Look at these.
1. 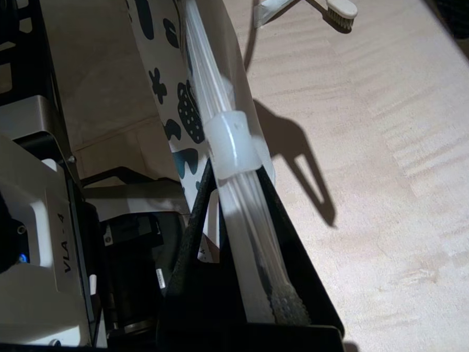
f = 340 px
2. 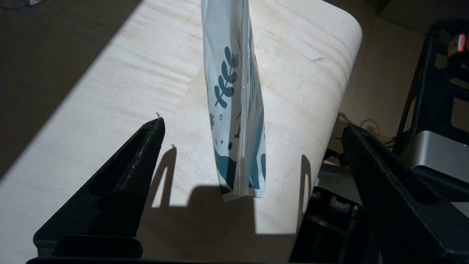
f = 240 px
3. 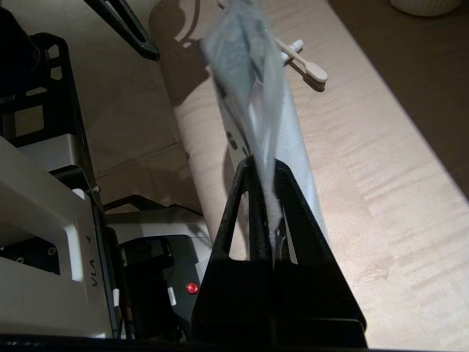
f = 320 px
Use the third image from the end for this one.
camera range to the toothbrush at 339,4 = 247 millimetres
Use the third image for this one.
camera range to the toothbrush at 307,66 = 304 millimetres
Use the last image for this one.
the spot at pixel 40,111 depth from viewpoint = 455 millimetres
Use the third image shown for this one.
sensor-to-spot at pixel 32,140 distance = 430 millimetres
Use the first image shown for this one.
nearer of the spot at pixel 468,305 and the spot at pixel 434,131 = the spot at pixel 468,305
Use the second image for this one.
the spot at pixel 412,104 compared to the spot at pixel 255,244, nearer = the spot at pixel 255,244
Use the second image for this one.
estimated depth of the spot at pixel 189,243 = 160 millimetres
